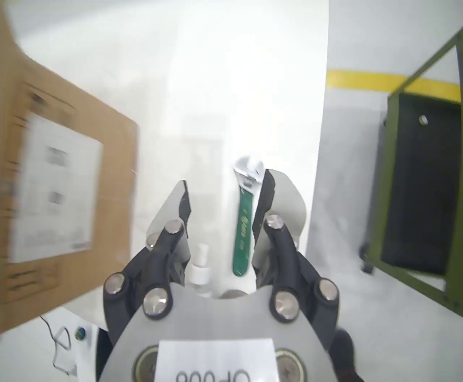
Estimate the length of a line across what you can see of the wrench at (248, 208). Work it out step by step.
Physical size ≈ 14.0 cm
Endpoints: (248, 267), (249, 156)
Size in the image = √((249 - 248)² + (267 - 156)²) = 111 px
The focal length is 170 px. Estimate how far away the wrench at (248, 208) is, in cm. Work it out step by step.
Depth = focal length × physical size / size in the image = 170 × 14.0 / 111 = 21.4 cm
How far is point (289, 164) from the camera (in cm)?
21.4
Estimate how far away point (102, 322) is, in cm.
26.3
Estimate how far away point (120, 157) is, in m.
0.241
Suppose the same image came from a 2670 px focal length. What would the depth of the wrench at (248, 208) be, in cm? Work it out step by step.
Depth = focal length × physical size / size in the image = 2670 × 14.0 / 111 = 336.8 cm
